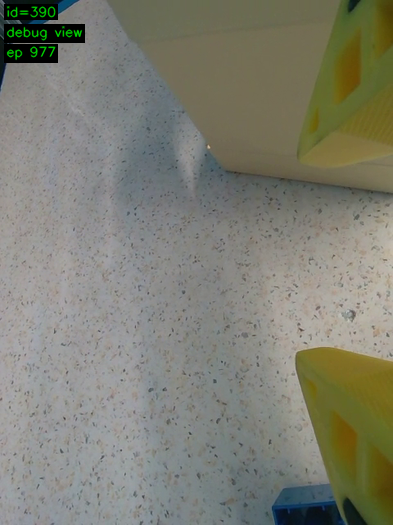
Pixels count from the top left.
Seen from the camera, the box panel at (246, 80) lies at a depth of 15.4 centimeters.
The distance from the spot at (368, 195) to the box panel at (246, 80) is 13.6 centimeters.
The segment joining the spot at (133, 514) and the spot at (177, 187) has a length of 26.3 centimeters.
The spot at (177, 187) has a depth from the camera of 31.0 centimeters.
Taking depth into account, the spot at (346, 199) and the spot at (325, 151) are 17.9 centimeters apart.
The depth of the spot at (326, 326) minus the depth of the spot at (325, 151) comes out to 13.2 centimeters.
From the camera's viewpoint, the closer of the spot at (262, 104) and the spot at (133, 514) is the spot at (262, 104).
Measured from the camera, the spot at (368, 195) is 23.4 centimeters away.
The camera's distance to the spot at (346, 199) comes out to 23.9 centimeters.
